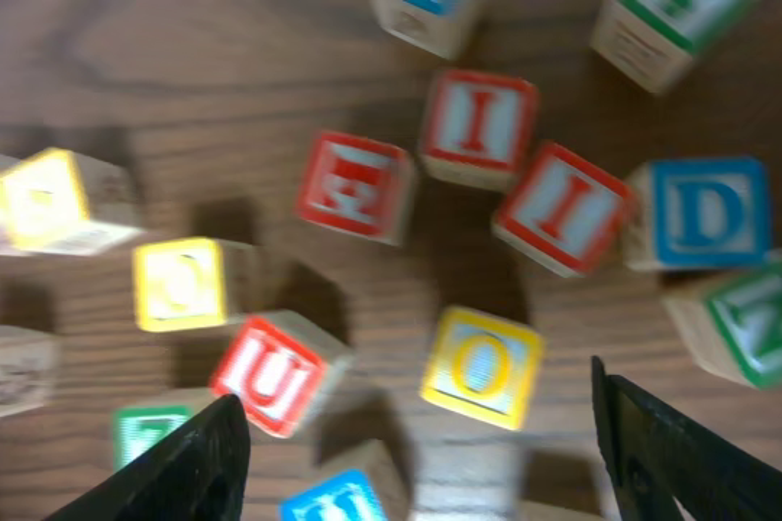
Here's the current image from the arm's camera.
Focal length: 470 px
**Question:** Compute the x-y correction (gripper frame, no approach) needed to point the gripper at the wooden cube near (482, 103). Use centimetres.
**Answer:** 2.3 centimetres to the right and 5.4 centimetres up

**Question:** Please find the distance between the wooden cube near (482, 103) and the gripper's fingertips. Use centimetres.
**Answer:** 10.1 centimetres

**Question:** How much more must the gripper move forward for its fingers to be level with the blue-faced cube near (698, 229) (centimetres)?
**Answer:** 5.4 centimetres

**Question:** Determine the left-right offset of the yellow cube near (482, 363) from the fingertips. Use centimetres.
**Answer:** 2.2 centimetres to the right

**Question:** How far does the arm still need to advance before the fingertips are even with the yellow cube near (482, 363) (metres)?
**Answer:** 0.043 metres

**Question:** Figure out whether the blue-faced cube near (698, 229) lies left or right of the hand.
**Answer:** right

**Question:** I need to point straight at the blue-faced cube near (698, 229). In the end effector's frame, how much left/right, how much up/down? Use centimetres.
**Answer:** 8.2 centimetres to the right and 2.3 centimetres up

